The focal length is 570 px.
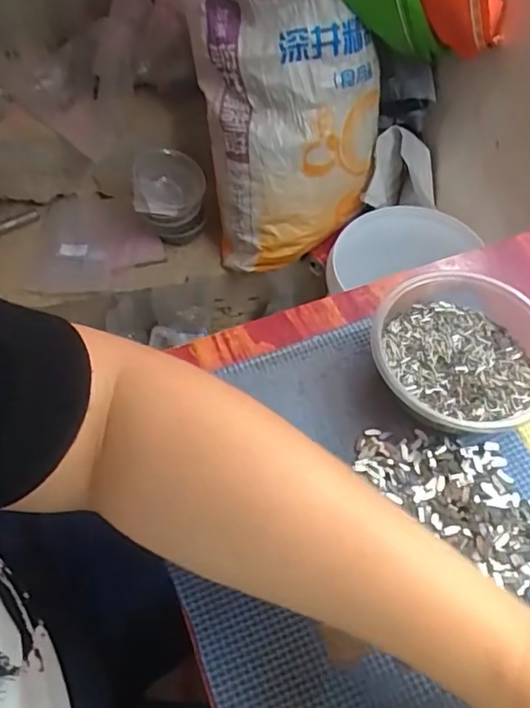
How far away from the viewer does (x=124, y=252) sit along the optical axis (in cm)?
114.0

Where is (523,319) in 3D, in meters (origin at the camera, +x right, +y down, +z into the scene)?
(0.202, -0.027, 0.445)

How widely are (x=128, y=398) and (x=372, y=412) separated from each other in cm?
18.1

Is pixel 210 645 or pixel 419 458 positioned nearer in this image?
pixel 210 645

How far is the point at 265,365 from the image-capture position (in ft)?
1.317

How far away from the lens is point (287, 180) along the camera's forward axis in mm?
966

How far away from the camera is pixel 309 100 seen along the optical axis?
3.057ft

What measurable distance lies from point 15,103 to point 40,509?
3.613 feet

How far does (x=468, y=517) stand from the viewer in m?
0.332

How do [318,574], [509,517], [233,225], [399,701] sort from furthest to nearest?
[233,225] > [509,517] > [399,701] > [318,574]

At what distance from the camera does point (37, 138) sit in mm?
1132

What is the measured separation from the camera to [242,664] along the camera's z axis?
11.83 inches

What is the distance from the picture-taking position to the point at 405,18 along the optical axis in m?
0.863

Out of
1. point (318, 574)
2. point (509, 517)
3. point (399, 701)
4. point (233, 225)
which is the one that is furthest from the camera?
point (233, 225)

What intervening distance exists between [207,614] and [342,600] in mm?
98

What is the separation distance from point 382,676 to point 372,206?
0.881m

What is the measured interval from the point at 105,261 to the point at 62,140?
0.796ft

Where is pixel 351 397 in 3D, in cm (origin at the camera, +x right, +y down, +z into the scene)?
(5.9, 3.0, 38.8)

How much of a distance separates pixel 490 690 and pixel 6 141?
1.251 metres

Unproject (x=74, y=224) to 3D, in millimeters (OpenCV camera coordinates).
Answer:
(-400, -272, 1191)

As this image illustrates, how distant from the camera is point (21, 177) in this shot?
3.891ft

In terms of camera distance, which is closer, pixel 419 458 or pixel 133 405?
pixel 133 405
